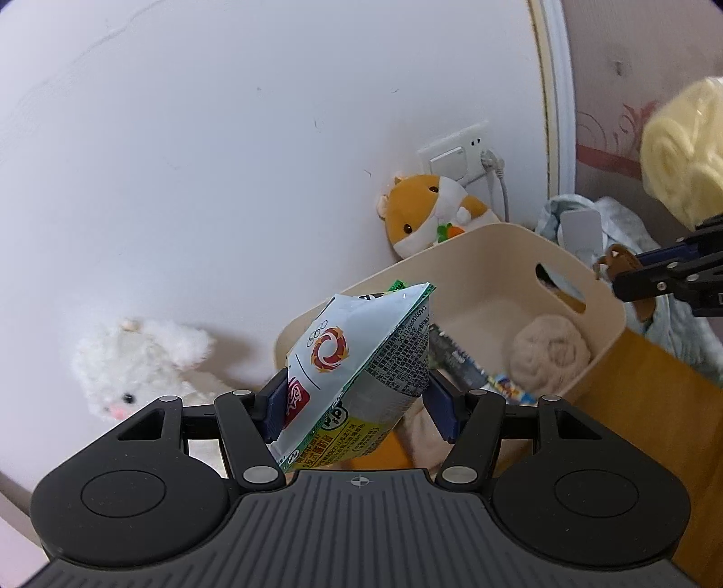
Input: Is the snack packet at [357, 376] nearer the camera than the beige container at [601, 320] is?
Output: yes
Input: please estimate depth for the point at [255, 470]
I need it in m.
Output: 0.062 m.
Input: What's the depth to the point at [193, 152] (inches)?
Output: I'd say 10.8 in.
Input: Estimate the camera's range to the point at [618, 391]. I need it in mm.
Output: 280 mm or so.
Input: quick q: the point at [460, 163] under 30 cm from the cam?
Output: no
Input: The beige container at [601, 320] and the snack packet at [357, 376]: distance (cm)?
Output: approx 27.8 cm
